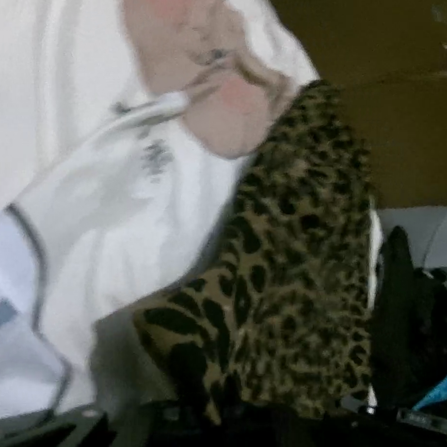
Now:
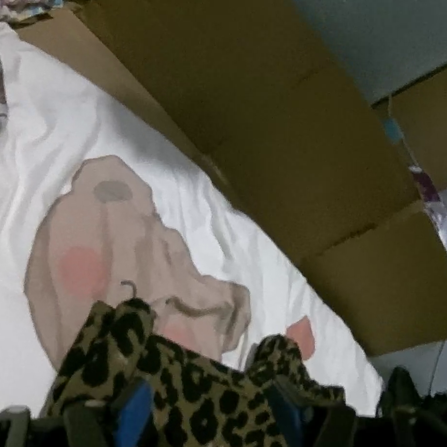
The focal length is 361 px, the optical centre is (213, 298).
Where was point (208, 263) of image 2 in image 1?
[261, 50]
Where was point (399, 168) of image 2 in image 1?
[437, 38]
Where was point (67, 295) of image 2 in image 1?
[149, 14]
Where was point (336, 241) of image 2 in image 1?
[365, 85]
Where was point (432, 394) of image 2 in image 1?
[425, 267]
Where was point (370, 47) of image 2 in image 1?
out of view
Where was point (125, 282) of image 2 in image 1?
[197, 27]
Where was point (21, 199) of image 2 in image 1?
out of view
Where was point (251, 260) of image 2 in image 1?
[293, 64]
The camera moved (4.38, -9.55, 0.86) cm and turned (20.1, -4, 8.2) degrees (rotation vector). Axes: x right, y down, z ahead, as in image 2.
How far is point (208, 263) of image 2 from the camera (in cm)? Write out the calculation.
Match in image 1: (261, 50)
Lens distortion: too large to triangulate
Estimated depth ≈ 32.1 cm
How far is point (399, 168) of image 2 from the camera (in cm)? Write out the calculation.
Match in image 1: (437, 38)
Lens distortion: too large to triangulate
Estimated depth ≈ 38.7 cm
